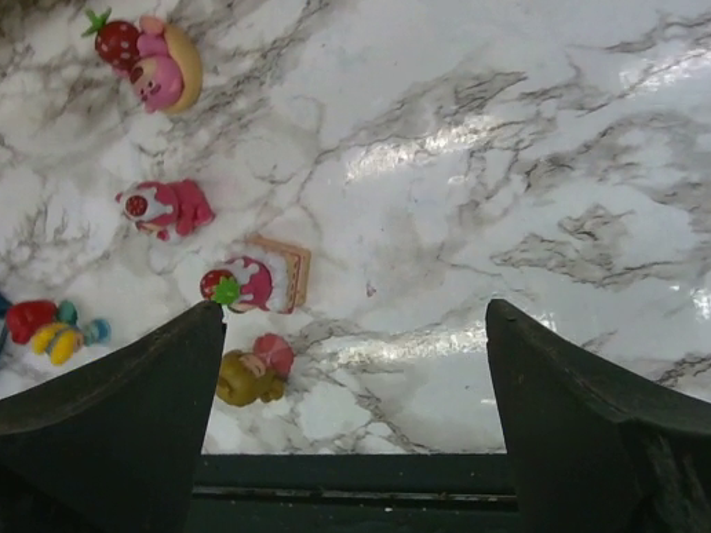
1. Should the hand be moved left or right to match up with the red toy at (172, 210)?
Left.
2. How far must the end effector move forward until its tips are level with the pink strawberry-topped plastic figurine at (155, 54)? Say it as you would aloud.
Nine inches.
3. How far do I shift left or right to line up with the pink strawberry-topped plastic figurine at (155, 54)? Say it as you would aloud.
Left five inches.
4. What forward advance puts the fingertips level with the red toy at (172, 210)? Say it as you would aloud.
Six inches.
